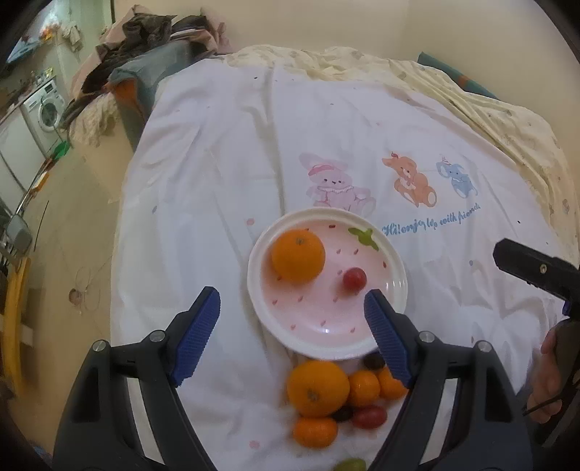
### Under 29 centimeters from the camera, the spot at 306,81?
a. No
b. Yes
a

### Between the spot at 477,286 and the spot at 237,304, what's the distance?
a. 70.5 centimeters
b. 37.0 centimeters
b

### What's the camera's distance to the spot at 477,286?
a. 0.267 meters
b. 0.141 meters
a

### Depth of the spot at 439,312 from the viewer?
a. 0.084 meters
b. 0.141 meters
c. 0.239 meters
c

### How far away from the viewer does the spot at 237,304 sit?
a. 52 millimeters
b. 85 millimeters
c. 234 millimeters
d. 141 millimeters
c

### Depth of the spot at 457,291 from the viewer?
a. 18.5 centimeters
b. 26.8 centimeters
b

